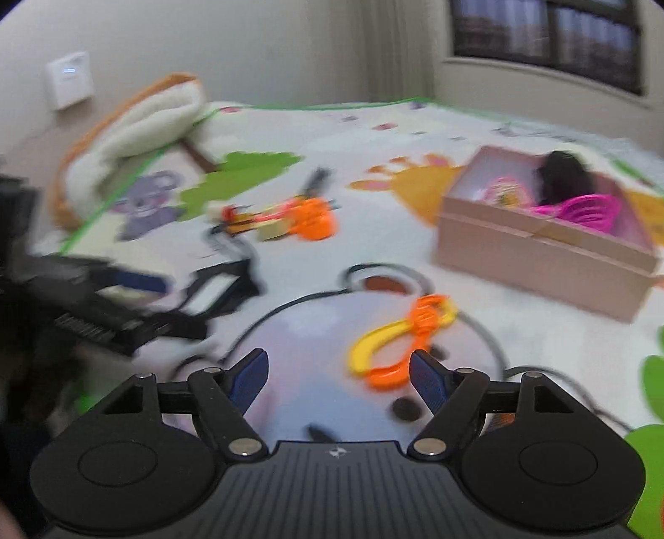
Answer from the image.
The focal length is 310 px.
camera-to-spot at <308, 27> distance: 123.0 centimeters
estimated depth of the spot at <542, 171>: 28.6 centimeters
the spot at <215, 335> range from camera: 22.3 centimeters
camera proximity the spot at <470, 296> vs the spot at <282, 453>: The spot at <282, 453>
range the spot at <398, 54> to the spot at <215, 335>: 208.3 centimeters
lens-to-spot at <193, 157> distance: 51.8 centimeters
